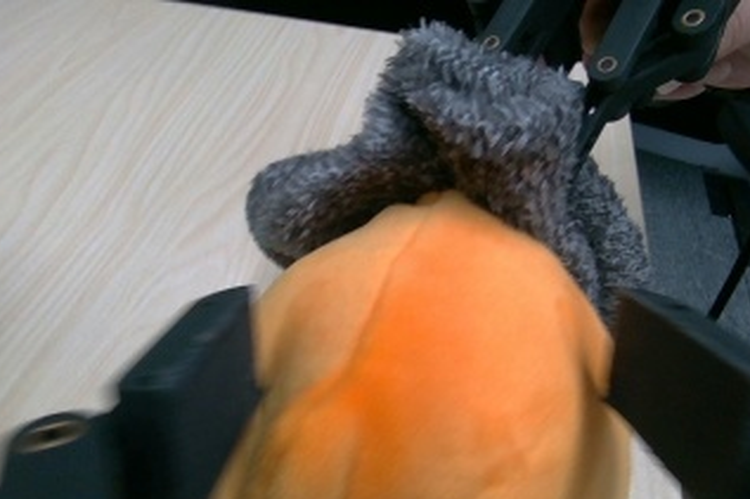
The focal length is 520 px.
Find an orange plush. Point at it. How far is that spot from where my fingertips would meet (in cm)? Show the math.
Where the fingertips would meet: pixel (431, 318), depth ≈ 11.4 cm
Orange plush: pixel (431, 455), depth ≈ 8.6 cm
Ahead = object depth - fingertip depth = 8.6 - 11.4 = -2.8 cm
Right of the fingertips ≈ -0.2 cm
Down from the fingertips ≈ 2.1 cm
Straight-line distance = √(ahead² + right² + down²) = √((-2.8)² + (-0.2)² + 2.1²) = 3.5 cm
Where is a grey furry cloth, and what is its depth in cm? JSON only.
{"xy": [474, 114], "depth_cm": 11.0}
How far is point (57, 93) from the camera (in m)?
0.368
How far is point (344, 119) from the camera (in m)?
0.361
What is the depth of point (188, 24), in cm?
44.1
